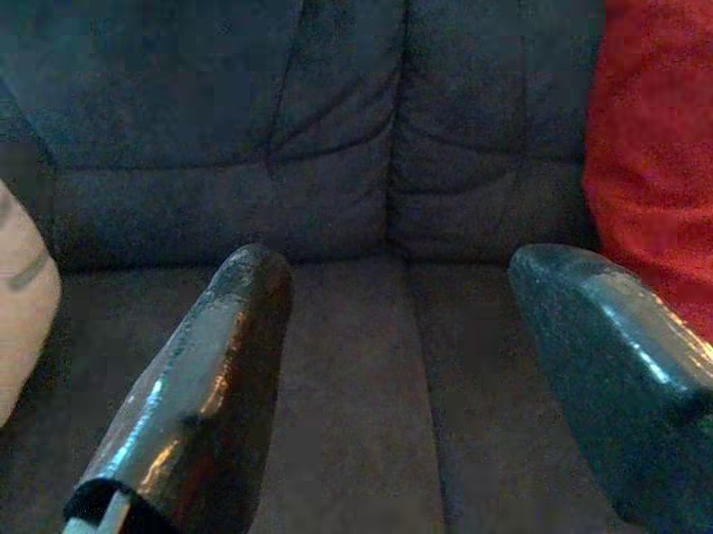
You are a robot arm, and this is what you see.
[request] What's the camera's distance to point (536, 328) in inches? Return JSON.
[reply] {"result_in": 3.5}
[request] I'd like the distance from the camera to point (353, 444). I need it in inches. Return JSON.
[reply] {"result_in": 14.6}
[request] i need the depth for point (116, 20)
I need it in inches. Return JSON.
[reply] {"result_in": 16.2}
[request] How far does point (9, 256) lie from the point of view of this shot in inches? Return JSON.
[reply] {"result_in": 14.3}
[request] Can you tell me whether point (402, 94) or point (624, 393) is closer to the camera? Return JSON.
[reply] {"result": "point (624, 393)"}
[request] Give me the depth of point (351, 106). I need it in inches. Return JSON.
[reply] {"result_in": 18.2}
